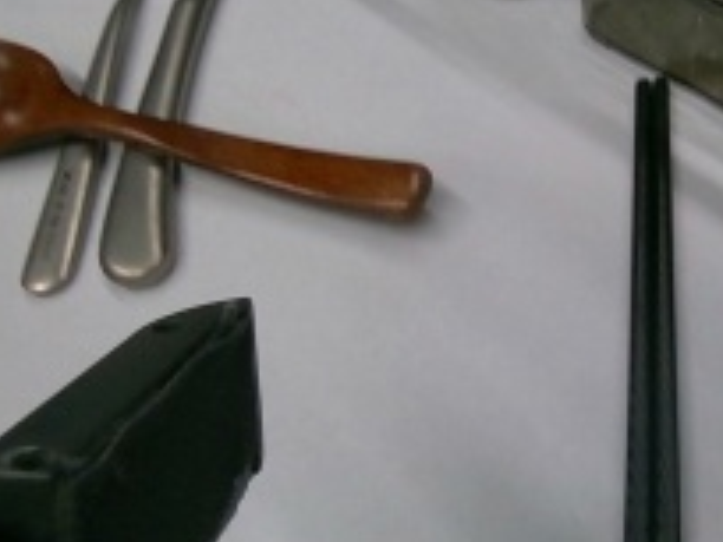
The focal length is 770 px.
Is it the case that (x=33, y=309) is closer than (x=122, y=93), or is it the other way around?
(x=33, y=309)

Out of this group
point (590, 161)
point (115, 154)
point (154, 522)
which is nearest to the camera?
point (154, 522)

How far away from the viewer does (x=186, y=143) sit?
0.22 metres

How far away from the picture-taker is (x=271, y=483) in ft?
0.55

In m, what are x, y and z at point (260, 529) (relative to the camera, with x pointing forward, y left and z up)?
(0.162, 0.019, -0.052)

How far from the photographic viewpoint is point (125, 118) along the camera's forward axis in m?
0.23

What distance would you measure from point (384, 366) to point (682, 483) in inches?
2.71

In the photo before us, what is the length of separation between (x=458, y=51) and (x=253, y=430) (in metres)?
0.17

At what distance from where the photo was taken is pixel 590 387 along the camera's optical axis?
158mm

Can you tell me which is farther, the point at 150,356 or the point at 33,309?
the point at 33,309

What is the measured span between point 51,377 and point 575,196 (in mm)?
133

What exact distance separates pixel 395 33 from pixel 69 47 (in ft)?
0.36

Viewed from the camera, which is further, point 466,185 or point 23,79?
point 23,79

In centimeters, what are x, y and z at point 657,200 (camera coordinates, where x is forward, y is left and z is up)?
(18.0, -7.3, 1.8)

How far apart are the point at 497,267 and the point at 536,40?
8.1 cm

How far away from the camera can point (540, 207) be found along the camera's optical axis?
0.618 ft

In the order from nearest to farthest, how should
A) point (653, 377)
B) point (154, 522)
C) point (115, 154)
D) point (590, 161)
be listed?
point (154, 522), point (653, 377), point (590, 161), point (115, 154)

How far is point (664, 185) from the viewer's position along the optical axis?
7.11 inches

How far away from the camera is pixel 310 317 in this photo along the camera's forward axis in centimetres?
18.8

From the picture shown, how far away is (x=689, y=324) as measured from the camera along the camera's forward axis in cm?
16.2

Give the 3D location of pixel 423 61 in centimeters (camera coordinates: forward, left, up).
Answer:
(22.9, -1.9, 6.2)

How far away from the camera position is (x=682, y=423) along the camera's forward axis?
0.492 feet

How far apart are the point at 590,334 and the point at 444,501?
4.8 centimetres
